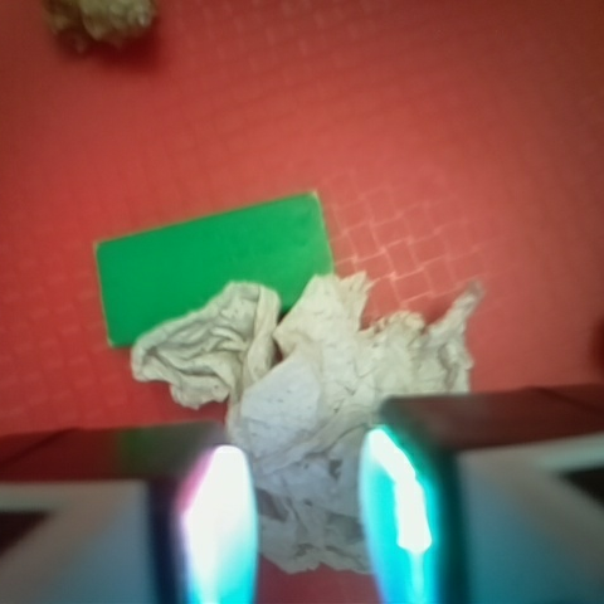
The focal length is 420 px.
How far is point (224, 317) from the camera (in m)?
0.100
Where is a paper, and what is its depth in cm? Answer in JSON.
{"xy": [302, 412], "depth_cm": 9.3}
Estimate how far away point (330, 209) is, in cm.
12.1
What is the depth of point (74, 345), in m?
0.119
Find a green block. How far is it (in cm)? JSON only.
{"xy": [162, 273], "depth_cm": 10.4}
